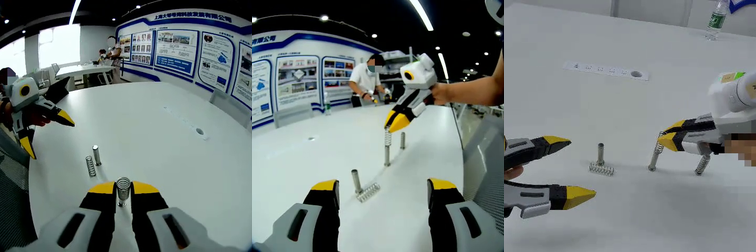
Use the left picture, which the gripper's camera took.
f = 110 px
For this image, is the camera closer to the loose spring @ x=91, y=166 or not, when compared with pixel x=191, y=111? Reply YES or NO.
YES
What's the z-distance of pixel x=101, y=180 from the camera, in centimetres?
about 21.3 centimetres
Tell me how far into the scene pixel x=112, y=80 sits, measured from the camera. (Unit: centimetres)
about 246.5 centimetres
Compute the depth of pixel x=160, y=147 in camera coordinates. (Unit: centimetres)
about 30.4 centimetres
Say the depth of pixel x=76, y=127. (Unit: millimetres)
about 359 millimetres
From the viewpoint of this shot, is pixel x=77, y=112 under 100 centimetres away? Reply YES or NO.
YES
